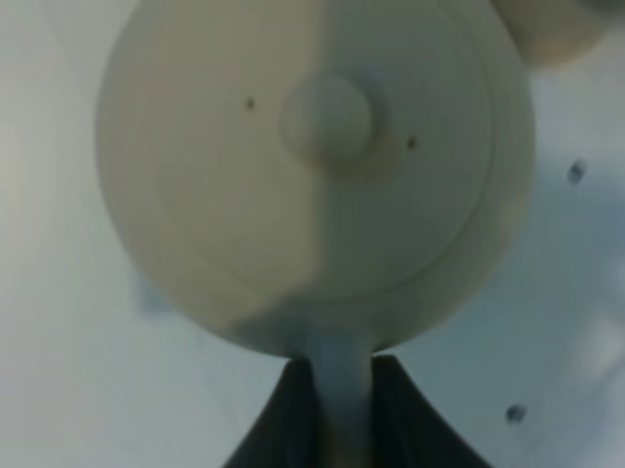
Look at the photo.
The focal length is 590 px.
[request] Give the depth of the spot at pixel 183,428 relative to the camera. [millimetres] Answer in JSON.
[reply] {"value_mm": 206}
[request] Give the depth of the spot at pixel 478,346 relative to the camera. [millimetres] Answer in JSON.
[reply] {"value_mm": 218}
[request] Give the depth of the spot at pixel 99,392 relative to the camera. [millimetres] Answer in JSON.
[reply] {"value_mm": 197}
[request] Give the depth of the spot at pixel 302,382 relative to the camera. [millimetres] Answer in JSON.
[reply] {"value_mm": 103}
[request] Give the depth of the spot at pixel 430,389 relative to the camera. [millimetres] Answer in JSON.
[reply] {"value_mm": 218}
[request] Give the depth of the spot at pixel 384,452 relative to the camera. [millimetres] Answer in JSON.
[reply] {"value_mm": 96}
